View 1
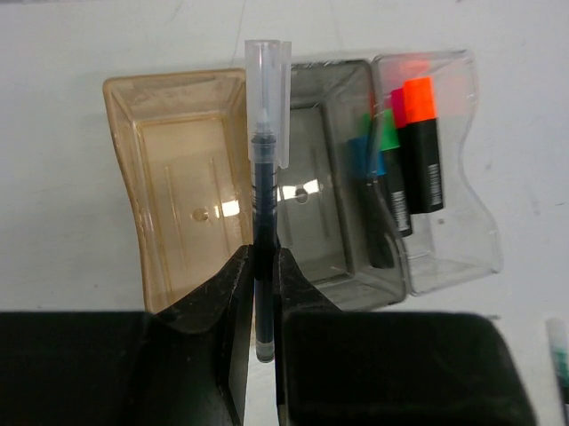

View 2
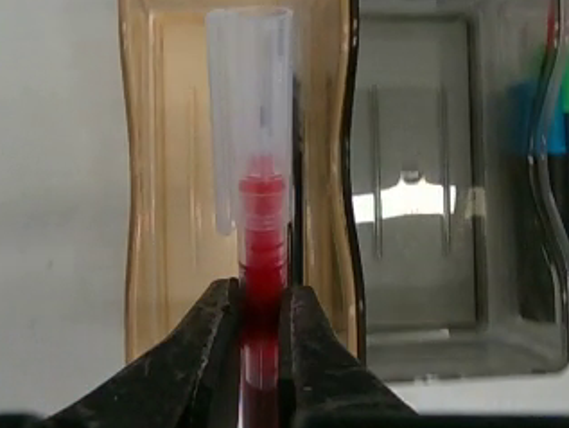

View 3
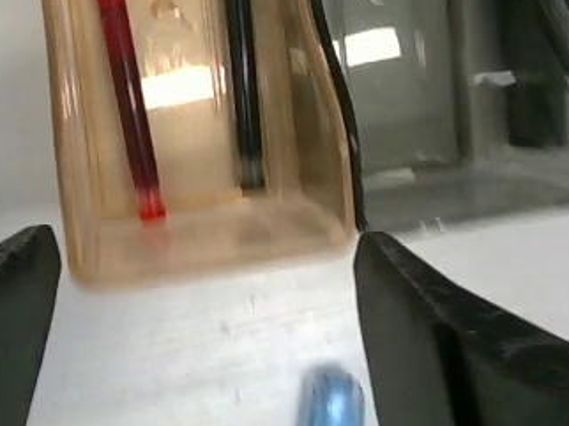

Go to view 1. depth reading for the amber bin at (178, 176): 10.0 inches.
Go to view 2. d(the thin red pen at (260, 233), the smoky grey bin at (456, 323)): 8.1 inches.
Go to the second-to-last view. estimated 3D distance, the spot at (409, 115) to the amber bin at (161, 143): 4.4 inches.
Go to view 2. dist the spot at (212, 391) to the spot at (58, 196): 9.1 inches.
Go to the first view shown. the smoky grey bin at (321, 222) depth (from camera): 11.1 inches.
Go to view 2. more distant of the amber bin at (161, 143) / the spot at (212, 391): The amber bin at (161, 143).
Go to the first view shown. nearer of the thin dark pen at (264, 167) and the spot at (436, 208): The thin dark pen at (264, 167).
